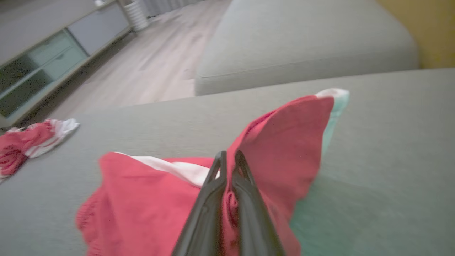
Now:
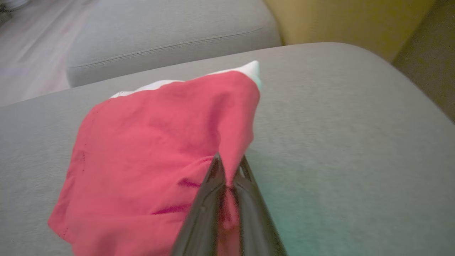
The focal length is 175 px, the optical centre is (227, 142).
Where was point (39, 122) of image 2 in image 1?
[197, 119]
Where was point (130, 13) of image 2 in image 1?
[257, 32]
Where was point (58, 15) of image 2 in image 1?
[169, 35]
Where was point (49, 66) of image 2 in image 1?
[161, 75]
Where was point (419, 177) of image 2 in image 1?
out of view
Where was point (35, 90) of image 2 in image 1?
[149, 93]
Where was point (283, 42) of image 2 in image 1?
[420, 65]
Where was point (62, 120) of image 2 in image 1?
[219, 120]
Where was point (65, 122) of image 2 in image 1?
[222, 123]
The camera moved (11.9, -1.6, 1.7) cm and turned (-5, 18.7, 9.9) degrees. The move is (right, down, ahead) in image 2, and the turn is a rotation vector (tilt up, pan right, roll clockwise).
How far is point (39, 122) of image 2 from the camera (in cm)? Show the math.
In image 1: (197, 119)
Lens distortion: too large to triangulate
Depth ≈ 23.4 cm
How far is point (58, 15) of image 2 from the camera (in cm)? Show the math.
In image 1: (169, 35)
Lens distortion: too large to triangulate
Depth ≈ 159.0 cm
